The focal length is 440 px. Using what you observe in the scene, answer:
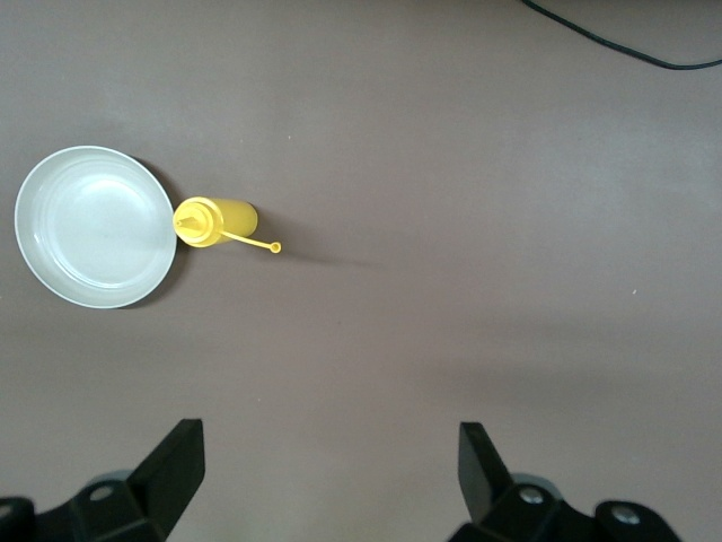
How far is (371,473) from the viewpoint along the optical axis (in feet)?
1.986

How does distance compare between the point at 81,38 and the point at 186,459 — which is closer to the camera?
the point at 186,459

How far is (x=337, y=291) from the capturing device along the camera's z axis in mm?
565

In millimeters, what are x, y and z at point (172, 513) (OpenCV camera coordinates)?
(-56, 70, 125)

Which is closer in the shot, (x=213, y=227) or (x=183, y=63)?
(x=213, y=227)

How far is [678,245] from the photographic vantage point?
55.3 centimetres

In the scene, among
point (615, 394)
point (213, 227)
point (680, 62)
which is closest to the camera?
point (213, 227)

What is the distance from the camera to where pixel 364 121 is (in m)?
0.531

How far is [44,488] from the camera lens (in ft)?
2.007

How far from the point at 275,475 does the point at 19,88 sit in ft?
1.951

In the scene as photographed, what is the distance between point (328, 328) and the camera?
22.55 inches

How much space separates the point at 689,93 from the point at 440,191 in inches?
12.68

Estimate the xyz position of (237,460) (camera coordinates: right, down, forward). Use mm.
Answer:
(-176, 260, 604)

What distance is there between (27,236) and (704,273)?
2.819 ft

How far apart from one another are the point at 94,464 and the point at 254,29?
0.617 meters

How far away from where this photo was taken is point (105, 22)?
517 mm

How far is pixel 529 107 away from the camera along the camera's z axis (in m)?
0.528

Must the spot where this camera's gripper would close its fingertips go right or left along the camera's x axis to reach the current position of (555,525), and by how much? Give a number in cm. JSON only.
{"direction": "right", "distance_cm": 5.3}

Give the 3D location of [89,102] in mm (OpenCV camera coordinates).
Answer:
(-337, -210, 531)

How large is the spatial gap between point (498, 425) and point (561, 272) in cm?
22.2

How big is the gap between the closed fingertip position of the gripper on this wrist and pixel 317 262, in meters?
0.405

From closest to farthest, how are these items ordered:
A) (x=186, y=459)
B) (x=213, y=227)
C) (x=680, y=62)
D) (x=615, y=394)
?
1. (x=186, y=459)
2. (x=213, y=227)
3. (x=680, y=62)
4. (x=615, y=394)

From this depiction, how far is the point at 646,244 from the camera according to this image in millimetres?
553

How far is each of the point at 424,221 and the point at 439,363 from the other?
0.187m

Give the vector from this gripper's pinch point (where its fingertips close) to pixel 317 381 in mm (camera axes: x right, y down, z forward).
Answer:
(-51, 85, 421)

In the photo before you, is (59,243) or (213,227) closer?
(213,227)

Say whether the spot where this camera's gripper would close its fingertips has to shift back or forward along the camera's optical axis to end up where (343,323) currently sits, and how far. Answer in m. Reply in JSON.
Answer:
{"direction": "forward", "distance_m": 0.408}
